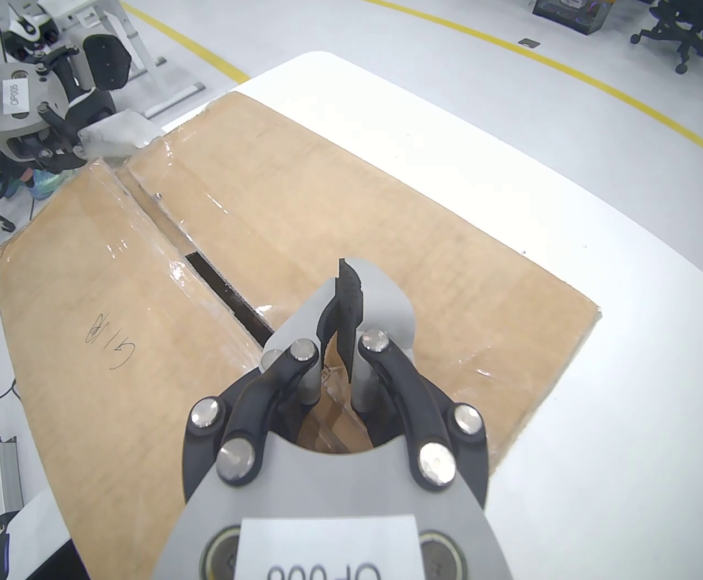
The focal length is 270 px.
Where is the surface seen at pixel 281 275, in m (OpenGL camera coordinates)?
(-0.037, 0.007, -0.136)

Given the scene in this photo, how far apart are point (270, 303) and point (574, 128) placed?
72.21 inches

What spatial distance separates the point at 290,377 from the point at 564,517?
0.30 m

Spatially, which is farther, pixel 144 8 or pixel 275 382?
pixel 144 8

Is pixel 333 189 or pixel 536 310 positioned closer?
pixel 536 310

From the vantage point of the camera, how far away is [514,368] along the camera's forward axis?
11.3 cm

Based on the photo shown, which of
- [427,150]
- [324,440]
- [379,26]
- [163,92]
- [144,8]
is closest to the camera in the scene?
[324,440]

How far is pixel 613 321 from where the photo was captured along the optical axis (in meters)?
0.28

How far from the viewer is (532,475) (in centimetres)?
23.1

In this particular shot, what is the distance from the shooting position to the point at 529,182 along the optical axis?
0.36m

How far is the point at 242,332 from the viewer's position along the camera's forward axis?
126 millimetres

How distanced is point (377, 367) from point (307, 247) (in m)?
0.09

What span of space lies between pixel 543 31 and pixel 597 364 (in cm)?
260.2

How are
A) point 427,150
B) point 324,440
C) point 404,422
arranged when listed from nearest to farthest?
point 404,422, point 324,440, point 427,150

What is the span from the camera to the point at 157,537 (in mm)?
97

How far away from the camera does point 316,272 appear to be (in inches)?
5.40

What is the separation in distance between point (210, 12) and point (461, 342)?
11.870 ft

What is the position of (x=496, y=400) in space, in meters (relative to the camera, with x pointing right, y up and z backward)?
(0.058, -0.045, -0.108)

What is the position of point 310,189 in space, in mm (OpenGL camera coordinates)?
(-27, 62, -164)

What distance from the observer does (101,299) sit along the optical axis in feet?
0.45

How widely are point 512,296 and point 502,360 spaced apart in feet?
0.10

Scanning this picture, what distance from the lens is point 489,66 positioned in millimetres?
1522

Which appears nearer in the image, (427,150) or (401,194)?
(401,194)
